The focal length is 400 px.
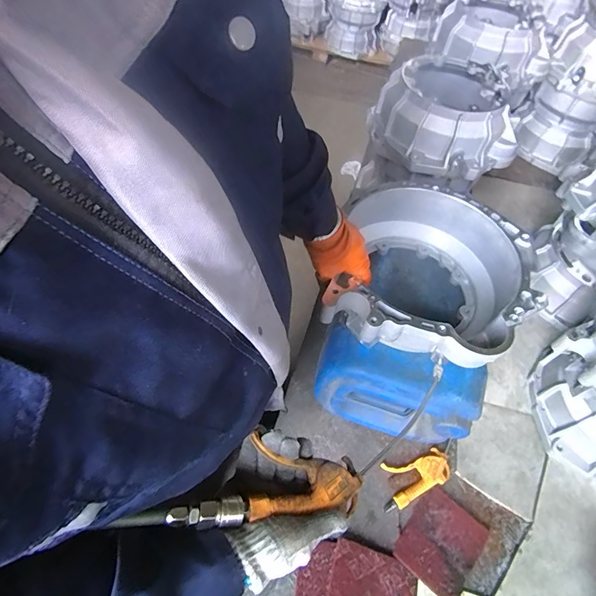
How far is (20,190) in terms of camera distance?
0.14 metres

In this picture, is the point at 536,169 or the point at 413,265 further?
the point at 536,169

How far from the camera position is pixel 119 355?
0.17 metres

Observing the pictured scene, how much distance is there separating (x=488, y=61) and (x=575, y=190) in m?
0.48

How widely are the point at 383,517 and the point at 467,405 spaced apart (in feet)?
0.93

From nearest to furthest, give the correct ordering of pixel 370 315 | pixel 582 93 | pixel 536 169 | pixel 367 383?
pixel 370 315 < pixel 367 383 < pixel 582 93 < pixel 536 169

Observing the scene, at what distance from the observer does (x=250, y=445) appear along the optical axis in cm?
40.0

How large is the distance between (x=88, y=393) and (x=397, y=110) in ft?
3.04

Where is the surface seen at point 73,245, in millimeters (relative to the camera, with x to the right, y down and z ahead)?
(-85, -20, 151)

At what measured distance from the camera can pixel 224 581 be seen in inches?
12.08

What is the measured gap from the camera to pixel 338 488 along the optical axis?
1.341ft

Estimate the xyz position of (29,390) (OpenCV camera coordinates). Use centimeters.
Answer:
(-9.2, 3.2, 13.6)

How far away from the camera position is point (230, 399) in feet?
0.83

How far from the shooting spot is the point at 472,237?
0.75 meters

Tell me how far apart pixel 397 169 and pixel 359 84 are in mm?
1863

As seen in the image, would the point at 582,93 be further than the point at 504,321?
Yes

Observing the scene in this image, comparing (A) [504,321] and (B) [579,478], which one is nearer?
(A) [504,321]

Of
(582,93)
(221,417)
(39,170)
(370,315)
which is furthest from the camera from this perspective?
(582,93)

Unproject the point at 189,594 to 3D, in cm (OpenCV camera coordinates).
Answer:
(-8.0, 21.8, 29.3)

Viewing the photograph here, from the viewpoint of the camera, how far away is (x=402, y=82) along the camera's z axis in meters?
0.91

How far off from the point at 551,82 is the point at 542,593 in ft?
4.41

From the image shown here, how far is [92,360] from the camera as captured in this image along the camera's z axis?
0.16 meters

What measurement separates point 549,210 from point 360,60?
1.76 meters
